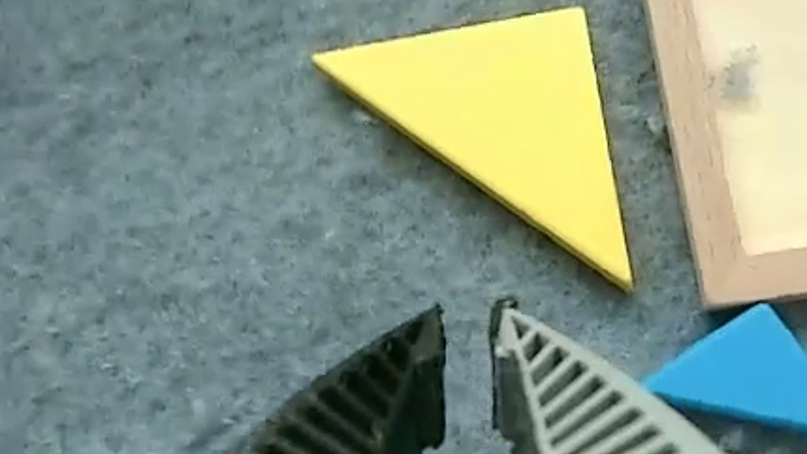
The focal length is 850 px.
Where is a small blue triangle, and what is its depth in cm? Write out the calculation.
Position in the image: (747, 370)
Edges: (758, 420), (778, 318)
Size in pixels = √((778 - 758)² + (420 - 318)²) = 104 px
Physical size ≈ 2.1 cm
Distance = focal length · physical size / size in pixels = 850 · 2.1 / 104 = 17.2 cm
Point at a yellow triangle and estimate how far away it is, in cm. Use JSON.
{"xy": [497, 97], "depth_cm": 19.7}
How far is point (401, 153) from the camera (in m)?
0.207
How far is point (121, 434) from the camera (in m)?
0.199
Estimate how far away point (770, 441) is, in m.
0.175
